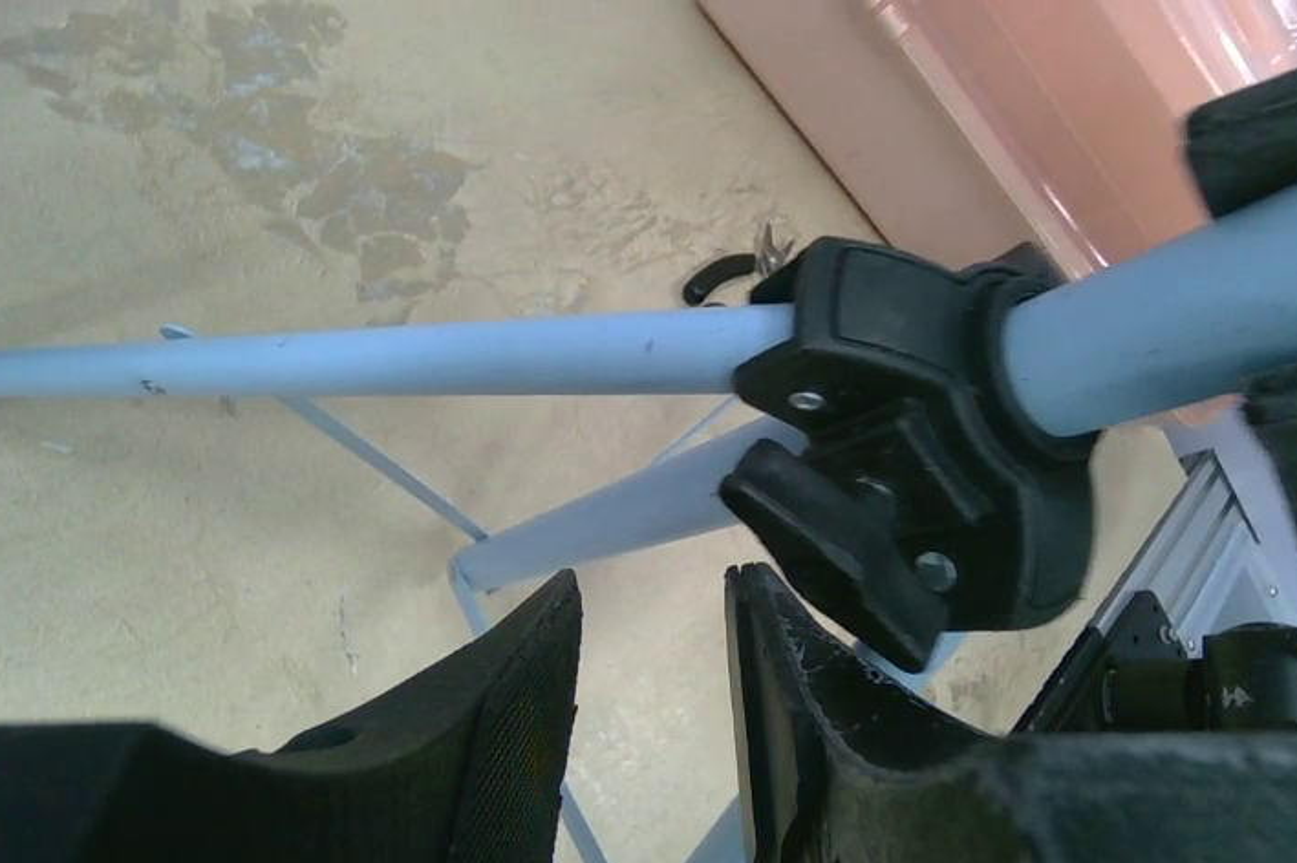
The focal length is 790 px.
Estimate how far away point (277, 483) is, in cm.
30.1
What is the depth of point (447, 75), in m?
0.383
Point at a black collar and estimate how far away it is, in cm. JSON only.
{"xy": [908, 458], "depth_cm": 10.4}
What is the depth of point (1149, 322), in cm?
8.3
